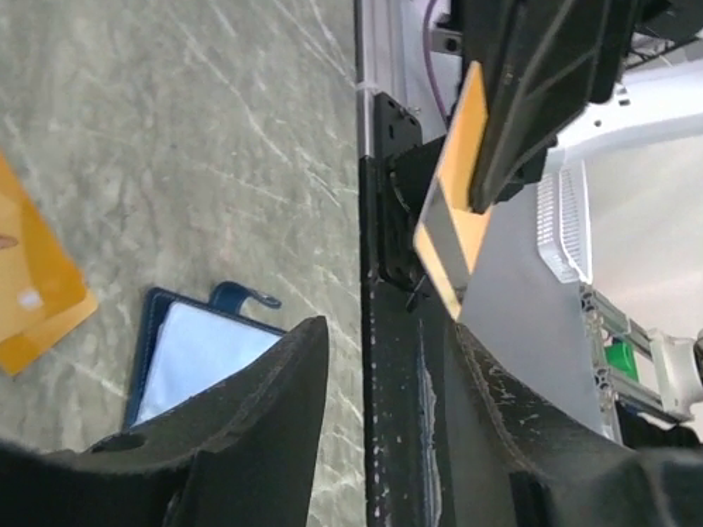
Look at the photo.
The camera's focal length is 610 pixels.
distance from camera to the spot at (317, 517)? I'd say 39 cm.
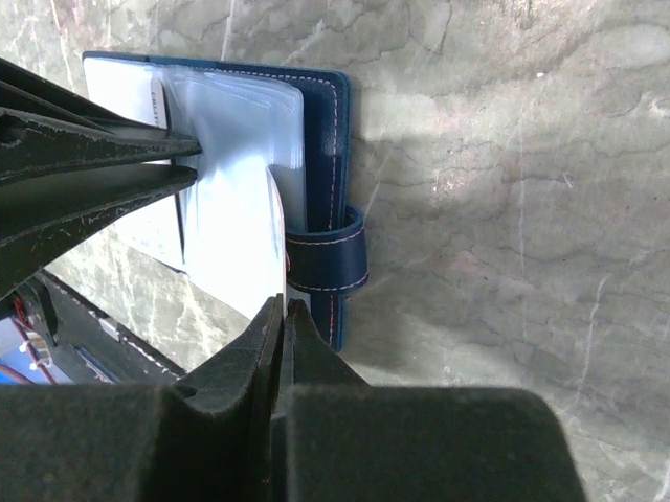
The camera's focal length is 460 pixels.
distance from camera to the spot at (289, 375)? I'd say 8 cm.
